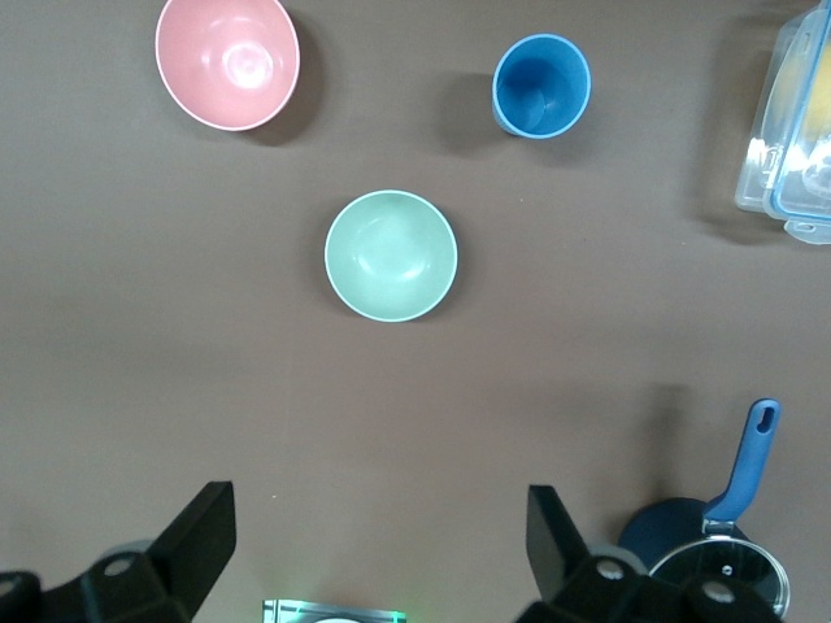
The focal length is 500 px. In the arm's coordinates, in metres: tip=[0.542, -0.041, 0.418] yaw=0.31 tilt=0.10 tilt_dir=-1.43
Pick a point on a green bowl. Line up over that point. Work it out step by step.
Green bowl: pixel (391, 245)
Where the gripper would land: (411, 290)
Offset right in the image ≈ -0.021 m
Offset up in the image ≈ 0.048 m
Image right, in the arm's axes = (cos(yaw), sin(yaw)) = (cos(0.31), sin(0.31)) = (0.952, 0.305)
Image up, in the arm's axes = (-sin(yaw), cos(yaw)) = (-0.305, 0.952)
Move = offset right × image right + offset up × image up = -0.021 × (0.952, 0.305) + 0.048 × (-0.305, 0.952) = (-0.035, 0.039) m
New position = tip + move = (0.542, -0.041) + (-0.035, 0.039) = (0.507, -0.002) m
Length of the move = √((-0.035)² + 0.039²) = 0.052 m
Lined up before the move (within 0.02 m)? 0.052 ≥ 0.02, so no
